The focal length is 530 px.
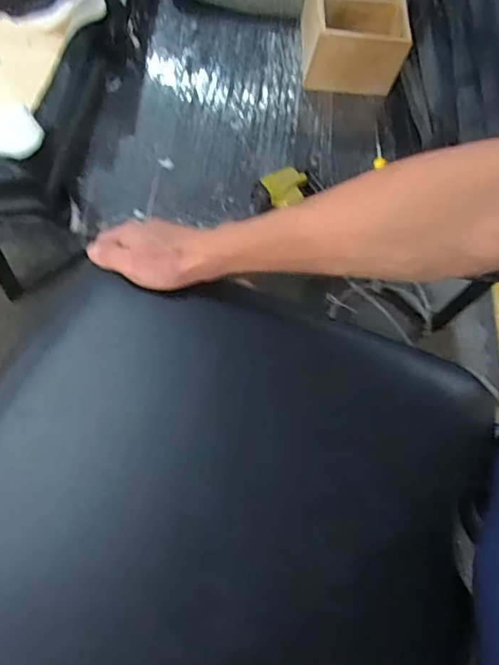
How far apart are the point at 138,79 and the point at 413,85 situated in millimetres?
575

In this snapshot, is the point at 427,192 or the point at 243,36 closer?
the point at 427,192

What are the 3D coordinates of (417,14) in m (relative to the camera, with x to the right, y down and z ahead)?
(0.334, -0.653, 1.107)

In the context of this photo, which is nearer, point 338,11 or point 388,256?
point 388,256

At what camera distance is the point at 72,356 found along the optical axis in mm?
451

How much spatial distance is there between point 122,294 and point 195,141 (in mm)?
679

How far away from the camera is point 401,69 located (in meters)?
1.114

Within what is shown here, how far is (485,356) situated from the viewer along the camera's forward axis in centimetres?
184.4

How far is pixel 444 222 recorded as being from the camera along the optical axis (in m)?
0.350

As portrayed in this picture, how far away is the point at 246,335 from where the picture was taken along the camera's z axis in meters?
0.485

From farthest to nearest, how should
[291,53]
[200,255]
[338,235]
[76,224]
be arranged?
[291,53], [76,224], [200,255], [338,235]

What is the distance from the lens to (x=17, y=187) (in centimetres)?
88.5

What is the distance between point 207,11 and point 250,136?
0.383m

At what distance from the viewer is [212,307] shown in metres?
0.485

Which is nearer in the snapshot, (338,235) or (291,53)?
(338,235)

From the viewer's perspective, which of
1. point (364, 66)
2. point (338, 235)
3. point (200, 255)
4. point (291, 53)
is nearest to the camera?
point (338, 235)

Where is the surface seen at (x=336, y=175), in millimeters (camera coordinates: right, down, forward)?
(171, -326, 1096)

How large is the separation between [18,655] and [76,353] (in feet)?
0.730

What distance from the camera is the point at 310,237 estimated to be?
15.84 inches

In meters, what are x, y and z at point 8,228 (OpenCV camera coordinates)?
(-0.455, -0.199, 0.964)

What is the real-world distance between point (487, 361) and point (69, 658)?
5.786 feet

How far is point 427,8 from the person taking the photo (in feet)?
3.625

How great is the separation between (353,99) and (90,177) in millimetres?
590
